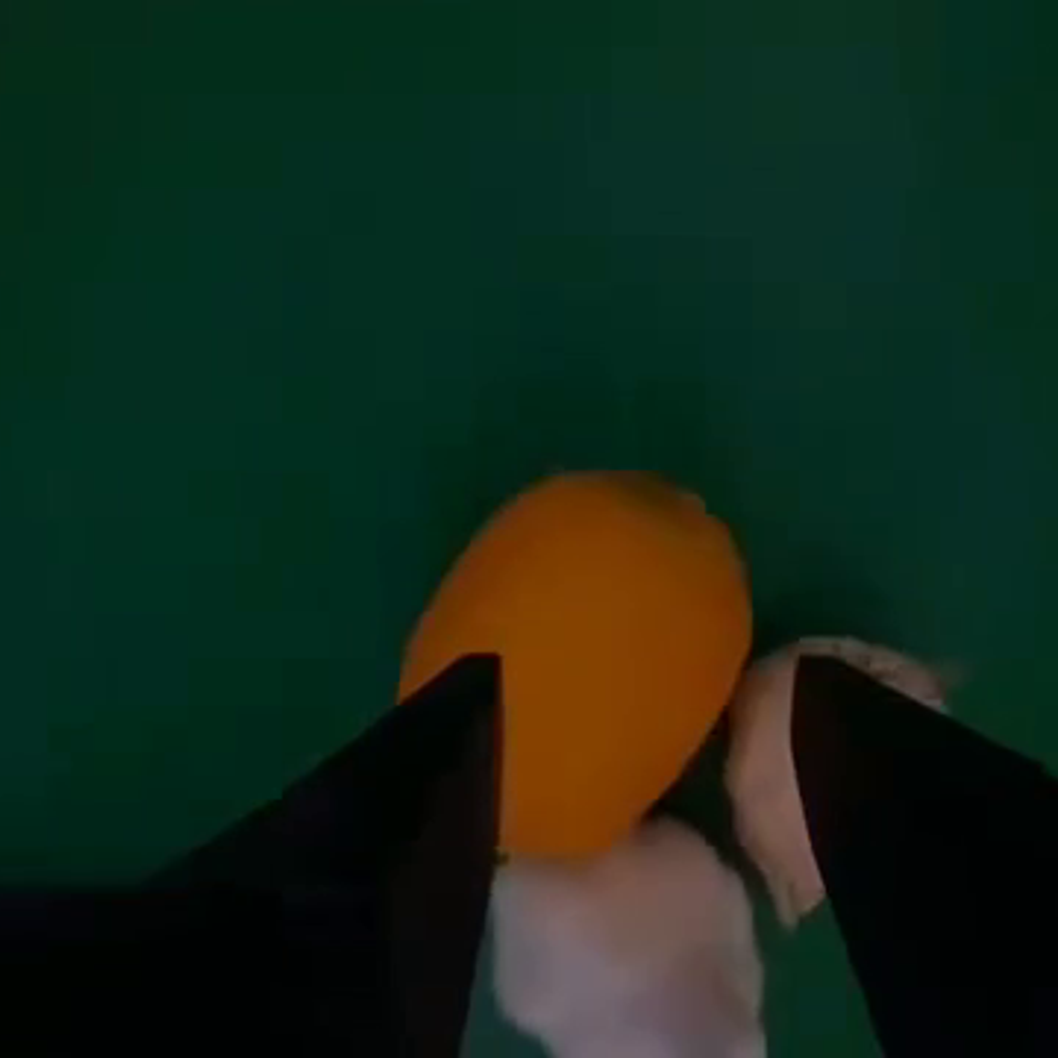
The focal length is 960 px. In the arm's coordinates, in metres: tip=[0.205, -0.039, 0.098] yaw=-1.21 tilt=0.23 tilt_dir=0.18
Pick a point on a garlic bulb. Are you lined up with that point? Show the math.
Garlic bulb: at (762, 780)
Where the gripper would land: (617, 607)
Gap right in the picture ≈ 0.031 m
Gap up in the picture ≈ -0.039 m
Picture right, in the arm's axes = (cos(yaw), sin(yaw)) = (cos(-1.21), sin(-1.21)) = (0.353, -0.936)
Picture up, in the arm's axes = (-sin(yaw), cos(yaw)) = (0.936, 0.353)
Move = gap right × picture right + gap up × picture up = 0.031 × (0.353, -0.936) + (-0.039) × (0.936, 0.353) = (-0.026, -0.043) m
Target = tip + move = (0.205, -0.039) + (-0.026, -0.043) = (0.179, -0.082) m
Distance to move = √((-0.026)² + (-0.043)²) = 0.050 m
Lined up (within 0.02 m)? 0.050 ≥ 0.02, so no
